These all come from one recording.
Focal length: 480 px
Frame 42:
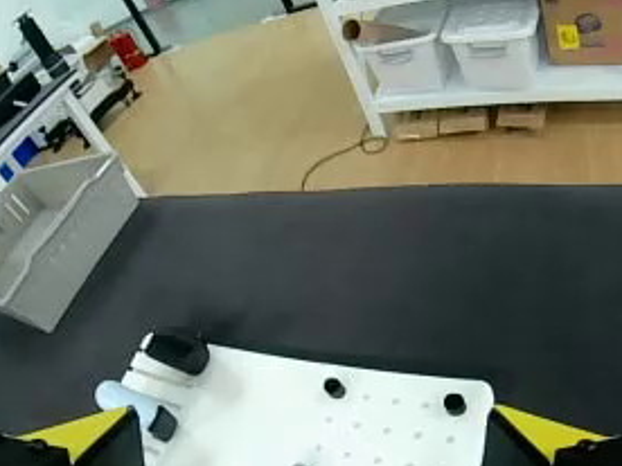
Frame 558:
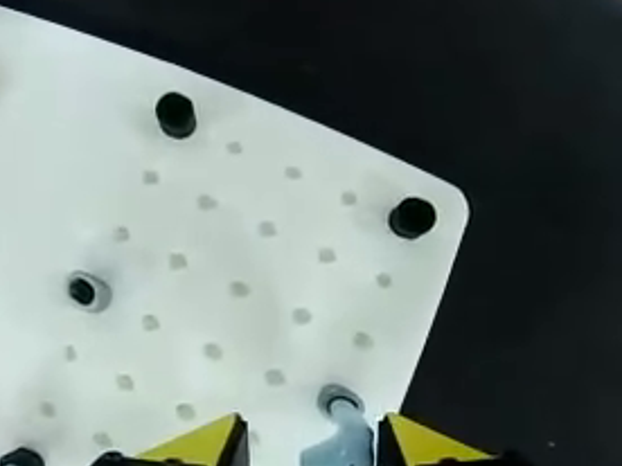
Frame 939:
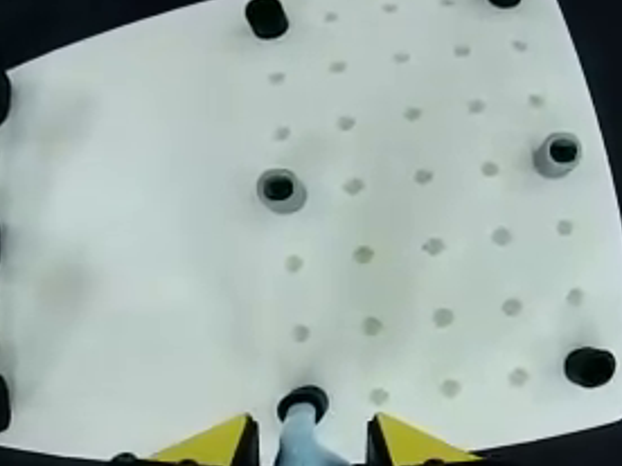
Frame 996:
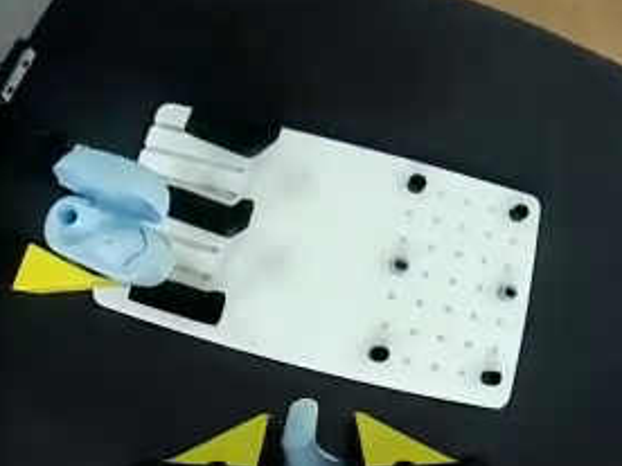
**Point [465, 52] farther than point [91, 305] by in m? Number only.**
0.06

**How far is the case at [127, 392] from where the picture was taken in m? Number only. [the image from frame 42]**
0.32

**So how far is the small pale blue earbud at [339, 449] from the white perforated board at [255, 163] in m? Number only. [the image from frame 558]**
0.09

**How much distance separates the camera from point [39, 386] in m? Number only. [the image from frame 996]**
0.29

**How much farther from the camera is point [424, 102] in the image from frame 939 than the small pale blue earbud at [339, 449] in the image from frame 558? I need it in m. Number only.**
0.04

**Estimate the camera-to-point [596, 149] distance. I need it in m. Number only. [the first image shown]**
1.34

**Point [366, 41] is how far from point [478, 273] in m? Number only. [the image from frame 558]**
0.10

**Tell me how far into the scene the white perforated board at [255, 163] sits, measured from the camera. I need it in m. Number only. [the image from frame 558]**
0.15

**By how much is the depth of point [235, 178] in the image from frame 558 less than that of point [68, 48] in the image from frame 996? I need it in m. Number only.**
0.22

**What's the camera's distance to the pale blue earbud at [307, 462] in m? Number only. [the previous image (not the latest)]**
0.09

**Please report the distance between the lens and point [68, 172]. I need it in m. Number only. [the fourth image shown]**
0.16

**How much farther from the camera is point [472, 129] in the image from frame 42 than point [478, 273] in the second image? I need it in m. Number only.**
1.48

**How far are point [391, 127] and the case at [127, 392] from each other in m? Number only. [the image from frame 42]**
1.70

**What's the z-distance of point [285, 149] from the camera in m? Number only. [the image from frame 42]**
2.08

